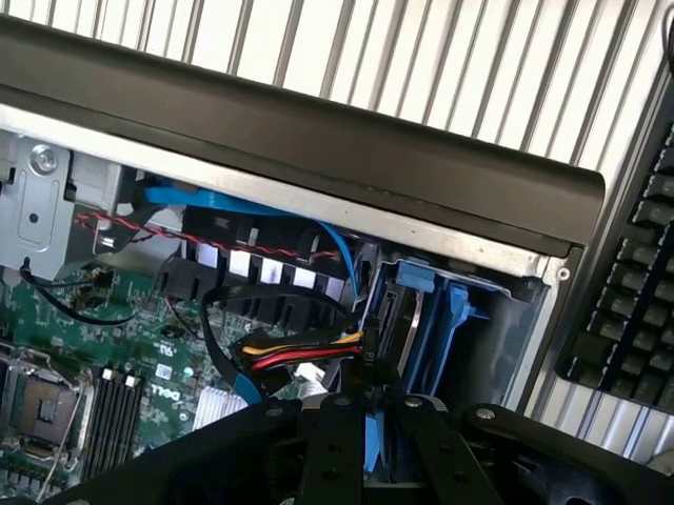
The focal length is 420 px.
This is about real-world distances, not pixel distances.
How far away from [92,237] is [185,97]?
0.518 feet

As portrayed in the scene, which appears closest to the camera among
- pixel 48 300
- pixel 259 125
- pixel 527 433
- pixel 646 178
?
pixel 527 433

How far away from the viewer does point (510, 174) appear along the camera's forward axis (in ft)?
0.531

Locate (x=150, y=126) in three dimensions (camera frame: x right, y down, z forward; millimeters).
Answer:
(-78, -54, 172)

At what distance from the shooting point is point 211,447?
85 millimetres

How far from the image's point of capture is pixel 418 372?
0.229 metres

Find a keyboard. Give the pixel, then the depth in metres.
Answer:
(632, 283), 0.284 metres

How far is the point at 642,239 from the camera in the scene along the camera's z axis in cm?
29.0

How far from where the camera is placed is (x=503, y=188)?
0.161 m

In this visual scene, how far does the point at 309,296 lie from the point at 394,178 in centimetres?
10.4

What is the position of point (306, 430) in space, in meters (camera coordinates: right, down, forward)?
(-0.007, 0.041, 0.097)

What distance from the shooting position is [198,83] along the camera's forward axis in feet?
0.557

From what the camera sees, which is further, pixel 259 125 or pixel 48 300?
pixel 48 300

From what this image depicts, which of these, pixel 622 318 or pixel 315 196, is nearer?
pixel 315 196

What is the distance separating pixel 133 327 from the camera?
1.141 ft

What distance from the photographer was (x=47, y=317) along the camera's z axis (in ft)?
1.162

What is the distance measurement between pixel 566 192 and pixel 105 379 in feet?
1.189

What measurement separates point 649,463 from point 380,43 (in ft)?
1.334

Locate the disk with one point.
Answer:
(371, 447)
